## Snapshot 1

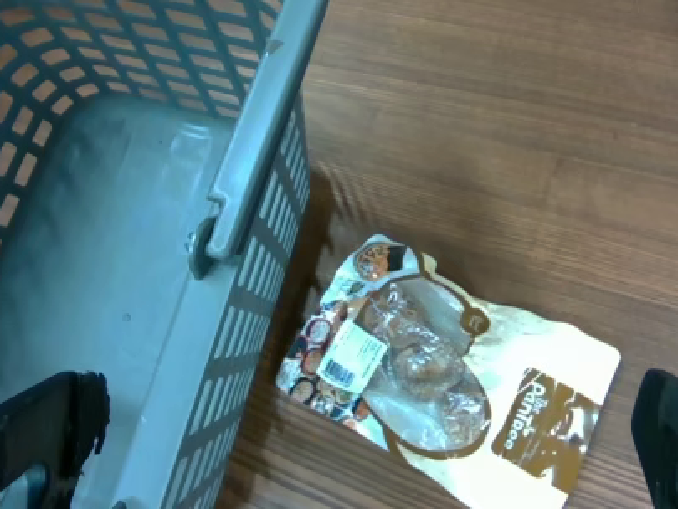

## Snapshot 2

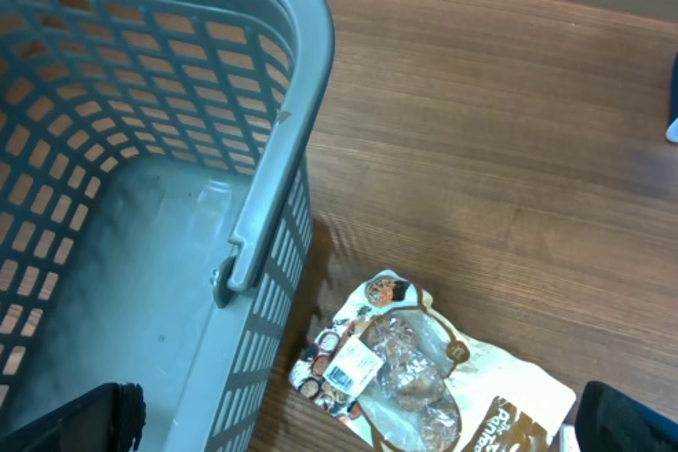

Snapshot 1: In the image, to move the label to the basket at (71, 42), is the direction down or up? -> Up
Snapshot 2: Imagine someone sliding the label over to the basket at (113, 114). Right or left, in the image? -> Left
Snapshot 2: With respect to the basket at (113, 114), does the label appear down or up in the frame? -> Down
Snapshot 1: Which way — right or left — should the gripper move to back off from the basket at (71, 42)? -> Right
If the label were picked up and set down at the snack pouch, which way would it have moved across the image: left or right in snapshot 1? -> Right
